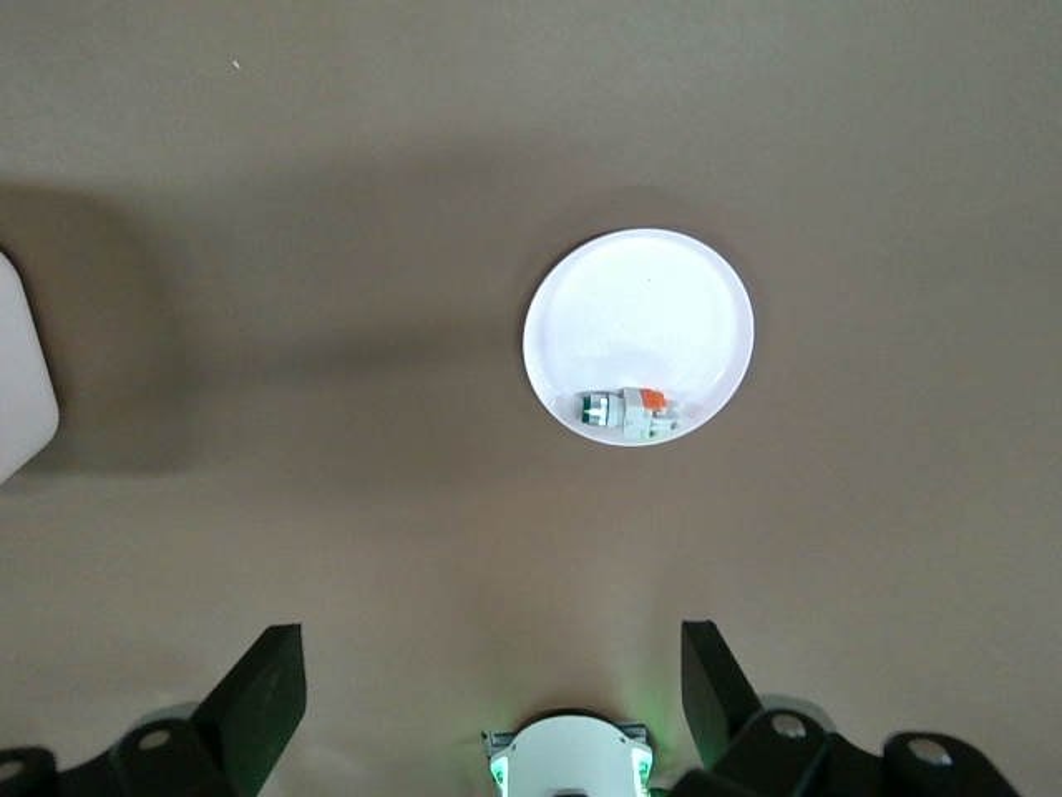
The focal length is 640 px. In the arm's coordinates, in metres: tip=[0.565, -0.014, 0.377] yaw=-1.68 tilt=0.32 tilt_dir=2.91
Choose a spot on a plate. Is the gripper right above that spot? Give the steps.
Plate: at (643, 308)
Spot straight below the gripper: (534, 275)
Offset right in the picture ≈ 0.087 m
Offset up in the picture ≈ -0.027 m
Picture right, in the arm's axes = (cos(yaw), sin(yaw)) = (cos(-1.68), sin(-1.68)) = (-0.109, -0.994)
Picture up, in the arm's axes = (-sin(yaw), cos(yaw)) = (0.994, -0.109)
Move = offset right · picture right + offset up · picture up = 0.087 · (-0.109, -0.994) + (-0.027) · (0.994, -0.109) = (-0.036, -0.084) m
Goal = tip + move = (0.565, -0.014) + (-0.036, -0.084) = (0.529, -0.098) m
Distance to move = √((-0.036)² + (-0.084)²) = 0.091 m
Lined up (within 0.02 m)? 0.091 ≥ 0.02, so no
